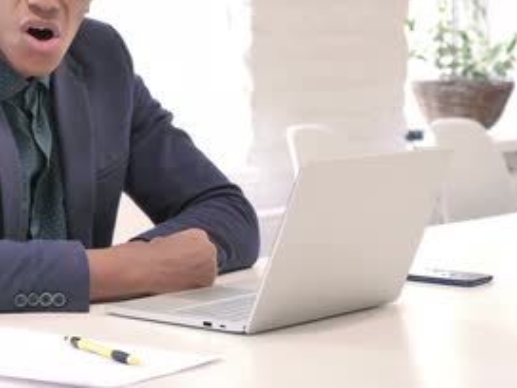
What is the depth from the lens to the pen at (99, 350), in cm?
145.5
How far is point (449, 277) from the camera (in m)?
2.000
